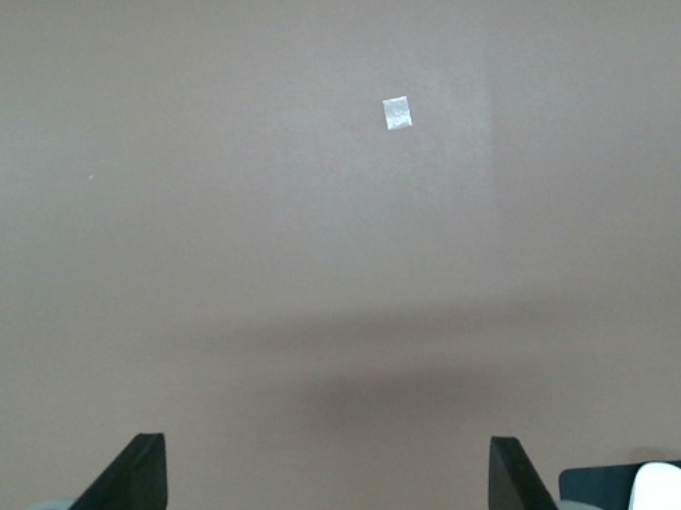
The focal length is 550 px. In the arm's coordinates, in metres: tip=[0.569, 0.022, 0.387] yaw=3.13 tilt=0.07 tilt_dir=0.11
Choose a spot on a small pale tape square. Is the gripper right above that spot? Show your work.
Small pale tape square: at (397, 115)
Where the gripper would land: (380, 265)
Error right in the picture ~ 0.020 m
Error up in the picture ~ 0.150 m
Picture right, in the arm's axes = (cos(yaw), sin(yaw)) = (cos(3.13), sin(3.13)) = (-1.000, 0.012)
Picture up, in the arm's axes = (-sin(yaw), cos(yaw)) = (-0.012, -1.000)
Move = error right * picture right + error up * picture up = 0.020 * (-1.000, 0.012) + 0.150 * (-0.012, -1.000) = (-0.022, -0.150) m
New position = tip + move = (0.569, 0.022) + (-0.022, -0.150) = (0.547, -0.128) m
Length of the move = sqrt((-0.022)**2 + (-0.150)**2) = 0.152 m
Lined up (within 0.02 m)? 0.152 >= 0.02, so no
